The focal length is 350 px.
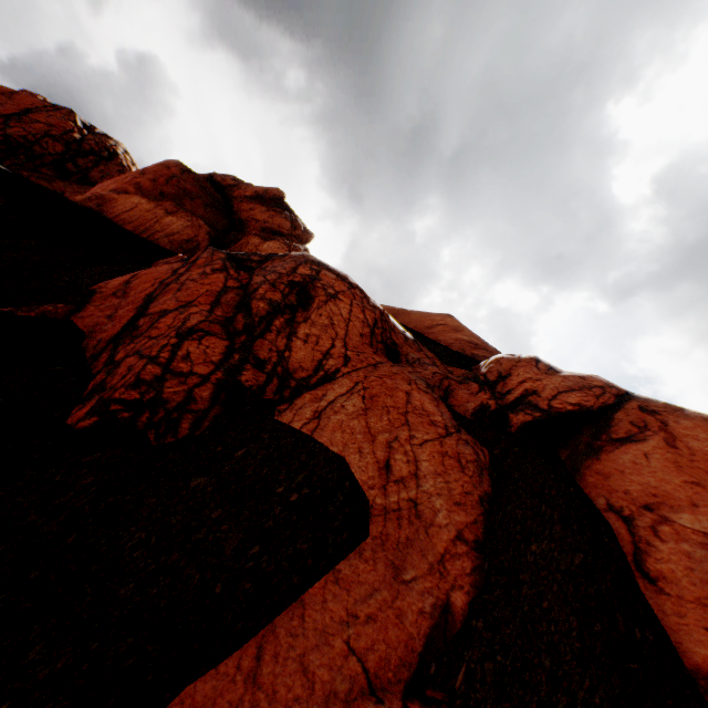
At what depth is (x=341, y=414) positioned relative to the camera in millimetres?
5055

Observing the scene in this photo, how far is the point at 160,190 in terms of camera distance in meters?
19.2

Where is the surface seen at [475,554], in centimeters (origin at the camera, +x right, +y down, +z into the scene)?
(128, 212, 374)

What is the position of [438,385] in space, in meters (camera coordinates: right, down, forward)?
(1.54, 0.57, 6.43)

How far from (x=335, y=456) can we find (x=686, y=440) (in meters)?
5.12

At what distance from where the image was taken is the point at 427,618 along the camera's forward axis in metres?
3.11

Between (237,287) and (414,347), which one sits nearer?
(237,287)

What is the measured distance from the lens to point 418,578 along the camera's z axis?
3354 mm

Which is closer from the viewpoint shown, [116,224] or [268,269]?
[268,269]

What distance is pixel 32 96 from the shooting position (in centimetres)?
3191

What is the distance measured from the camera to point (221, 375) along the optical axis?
4.95 m

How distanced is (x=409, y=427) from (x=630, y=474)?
318 cm

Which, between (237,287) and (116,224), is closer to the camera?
(237,287)

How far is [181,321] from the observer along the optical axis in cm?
524

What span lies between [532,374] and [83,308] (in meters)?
8.51

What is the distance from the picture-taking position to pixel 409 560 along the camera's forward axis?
3.46 meters

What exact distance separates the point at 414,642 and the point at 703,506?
13.4 ft

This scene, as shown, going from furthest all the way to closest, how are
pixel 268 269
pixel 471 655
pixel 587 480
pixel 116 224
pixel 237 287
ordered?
pixel 116 224, pixel 268 269, pixel 237 287, pixel 587 480, pixel 471 655

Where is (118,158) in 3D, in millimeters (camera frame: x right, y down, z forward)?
(-22391, -18598, 33719)

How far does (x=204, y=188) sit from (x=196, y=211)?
1663mm

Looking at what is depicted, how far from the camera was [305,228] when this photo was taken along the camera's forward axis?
22797 millimetres

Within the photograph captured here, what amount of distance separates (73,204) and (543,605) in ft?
72.6

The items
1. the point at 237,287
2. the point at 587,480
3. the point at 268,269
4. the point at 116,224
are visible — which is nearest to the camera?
the point at 587,480
